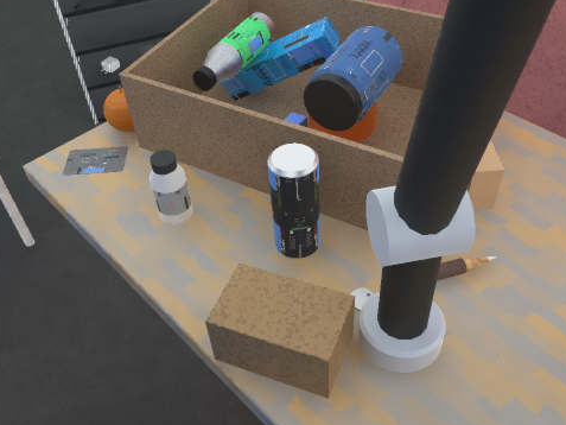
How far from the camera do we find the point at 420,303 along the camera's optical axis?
0.549 m

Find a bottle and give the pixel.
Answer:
(235, 51)

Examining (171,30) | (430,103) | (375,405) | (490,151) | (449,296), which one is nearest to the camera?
(430,103)

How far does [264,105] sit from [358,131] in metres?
0.165

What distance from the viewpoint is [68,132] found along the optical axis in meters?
2.178

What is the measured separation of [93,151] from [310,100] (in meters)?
0.327

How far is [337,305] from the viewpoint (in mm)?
578

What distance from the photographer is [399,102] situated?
2.987 ft

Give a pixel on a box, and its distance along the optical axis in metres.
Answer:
(285, 58), 0.862 metres

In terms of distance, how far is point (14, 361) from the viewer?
1509 millimetres

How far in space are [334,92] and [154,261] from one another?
0.969 feet

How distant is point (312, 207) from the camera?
65.8 cm

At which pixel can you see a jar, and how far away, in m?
(353, 78), 0.742 m

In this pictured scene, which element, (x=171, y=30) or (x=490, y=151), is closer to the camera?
(x=490, y=151)

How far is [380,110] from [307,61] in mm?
129

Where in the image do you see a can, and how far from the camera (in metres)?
(294, 200), 0.641 metres

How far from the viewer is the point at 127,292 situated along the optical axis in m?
1.648

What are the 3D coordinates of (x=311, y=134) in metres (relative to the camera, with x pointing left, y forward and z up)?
(-0.031, 0.683, 0.086)

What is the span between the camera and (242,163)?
2.554ft

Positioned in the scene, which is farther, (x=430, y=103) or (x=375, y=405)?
(x=375, y=405)

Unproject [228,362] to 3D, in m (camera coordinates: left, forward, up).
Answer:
(0.055, 0.615, -0.152)
